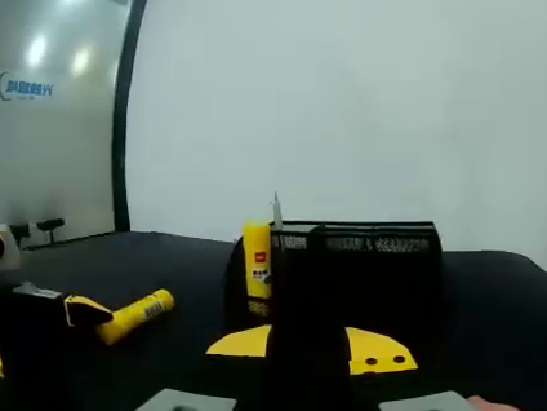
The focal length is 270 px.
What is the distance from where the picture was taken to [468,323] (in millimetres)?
211

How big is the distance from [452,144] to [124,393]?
2.038 feet

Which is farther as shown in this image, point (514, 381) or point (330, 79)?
point (330, 79)

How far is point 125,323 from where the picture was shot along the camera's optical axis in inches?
9.70

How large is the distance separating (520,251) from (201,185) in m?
0.815

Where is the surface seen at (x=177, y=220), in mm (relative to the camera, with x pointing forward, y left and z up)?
(826, 305, -46)

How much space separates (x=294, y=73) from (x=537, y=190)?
1.987 feet

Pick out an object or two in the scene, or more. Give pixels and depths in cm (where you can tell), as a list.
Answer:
- dark slim pen (278,212): 38.9 cm
- yellow glue stick (256,263): 29.2 cm
- glass wall (19,88)
- black mesh holder (355,269)

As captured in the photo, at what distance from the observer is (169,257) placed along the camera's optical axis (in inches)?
22.73

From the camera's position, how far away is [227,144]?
0.699 m

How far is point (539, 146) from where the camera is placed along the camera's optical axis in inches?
13.37

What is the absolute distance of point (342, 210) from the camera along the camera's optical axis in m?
0.575

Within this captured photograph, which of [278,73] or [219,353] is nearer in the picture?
[219,353]

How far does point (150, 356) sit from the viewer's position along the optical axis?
217 mm

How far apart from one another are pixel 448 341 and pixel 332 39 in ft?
2.040

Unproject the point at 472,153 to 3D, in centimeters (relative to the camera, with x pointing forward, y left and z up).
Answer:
(42.6, -38.9, 10.5)

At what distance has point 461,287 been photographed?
299 millimetres

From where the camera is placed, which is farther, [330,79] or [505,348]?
[330,79]
